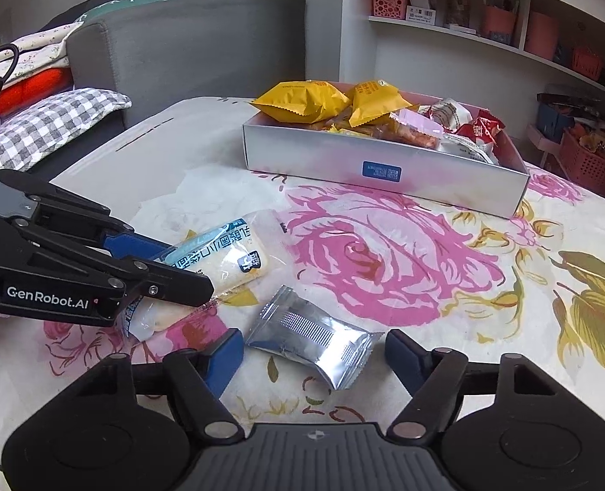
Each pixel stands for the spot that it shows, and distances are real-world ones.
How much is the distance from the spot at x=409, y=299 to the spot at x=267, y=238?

105 mm.

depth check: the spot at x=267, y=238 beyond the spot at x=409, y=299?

Yes.

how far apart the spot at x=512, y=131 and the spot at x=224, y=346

1282 mm.

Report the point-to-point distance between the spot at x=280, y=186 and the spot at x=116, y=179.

188 mm.

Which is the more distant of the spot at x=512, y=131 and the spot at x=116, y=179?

The spot at x=512, y=131.

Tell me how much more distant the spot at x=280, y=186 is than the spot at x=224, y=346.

159 mm.

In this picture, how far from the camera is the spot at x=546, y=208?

255 mm.

